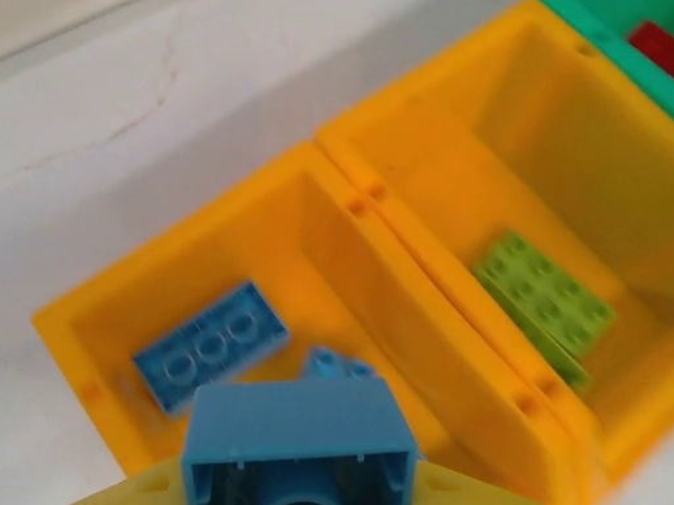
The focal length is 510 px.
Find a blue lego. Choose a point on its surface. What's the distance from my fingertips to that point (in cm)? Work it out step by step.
Where the fingertips would meet: pixel (303, 487), depth ≈ 9.4 cm
Blue lego: pixel (298, 467), depth ≈ 7.4 cm
Forward = object depth − fingertip depth = 7.4 − 9.4 = -2.0 cm
Right of the fingertips ≈ -0.1 cm
Down from the fingertips ≈ -1.0 cm
Straight-line distance = √(forward² + right² + down²) = √((-2.0)² + (-0.1)² + (-1.0)²) = 2.2 cm
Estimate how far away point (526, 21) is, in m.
0.213
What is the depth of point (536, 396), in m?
0.164
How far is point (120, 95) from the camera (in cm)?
28.9
